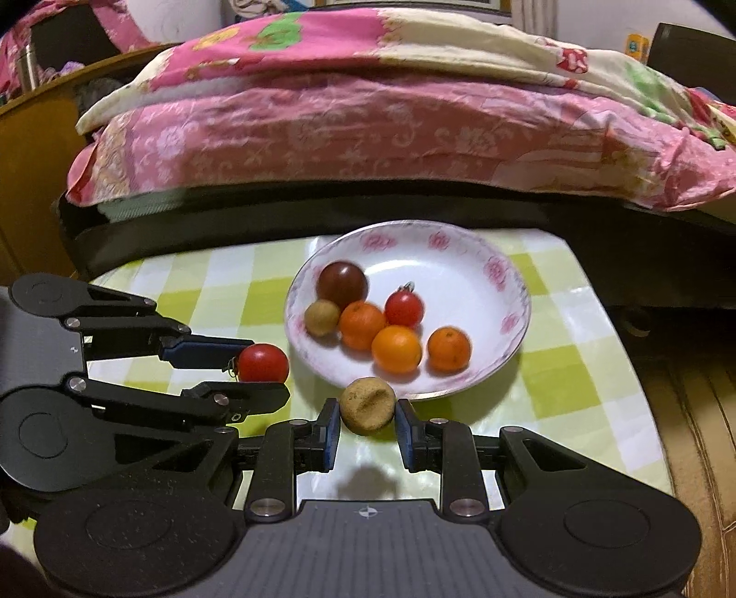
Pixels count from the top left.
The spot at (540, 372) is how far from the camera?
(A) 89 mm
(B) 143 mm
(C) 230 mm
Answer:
C
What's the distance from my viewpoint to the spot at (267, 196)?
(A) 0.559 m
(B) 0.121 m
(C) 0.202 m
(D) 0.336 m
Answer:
D
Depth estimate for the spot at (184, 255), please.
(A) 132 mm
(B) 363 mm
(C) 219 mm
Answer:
B
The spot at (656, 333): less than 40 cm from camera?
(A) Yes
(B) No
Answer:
B
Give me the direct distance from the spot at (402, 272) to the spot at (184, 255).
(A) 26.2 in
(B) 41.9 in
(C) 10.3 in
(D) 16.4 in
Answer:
C
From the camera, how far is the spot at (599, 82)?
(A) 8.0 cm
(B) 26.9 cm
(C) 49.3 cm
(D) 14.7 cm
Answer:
B
